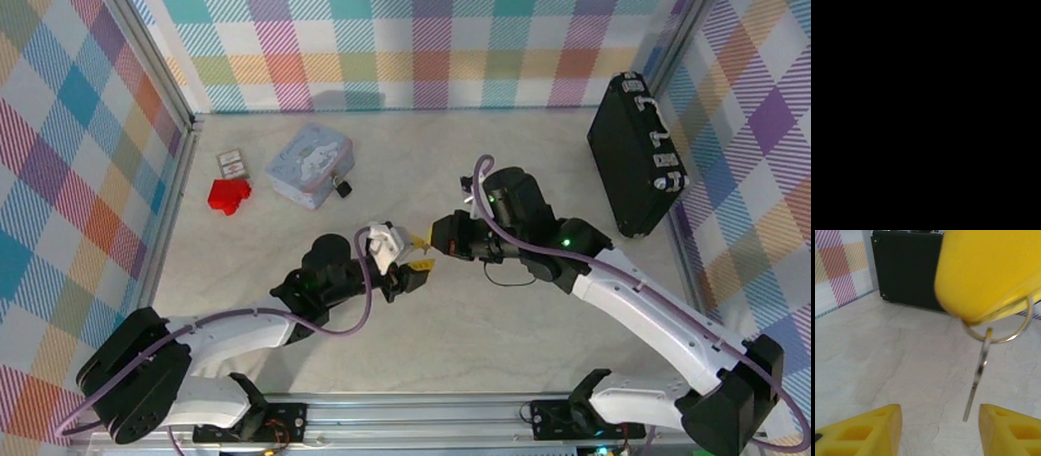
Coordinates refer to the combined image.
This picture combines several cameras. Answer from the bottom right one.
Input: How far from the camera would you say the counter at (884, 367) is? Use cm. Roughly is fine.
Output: Approximately 39 centimeters.
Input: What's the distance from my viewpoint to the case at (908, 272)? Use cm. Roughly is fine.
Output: Approximately 54 centimeters.
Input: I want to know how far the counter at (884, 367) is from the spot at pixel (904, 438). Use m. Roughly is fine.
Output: Approximately 0.16 meters.
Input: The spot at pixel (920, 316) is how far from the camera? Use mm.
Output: Approximately 569 millimeters.
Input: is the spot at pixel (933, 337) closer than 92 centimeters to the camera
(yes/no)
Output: Yes.
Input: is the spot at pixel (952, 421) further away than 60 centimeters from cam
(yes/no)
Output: No.
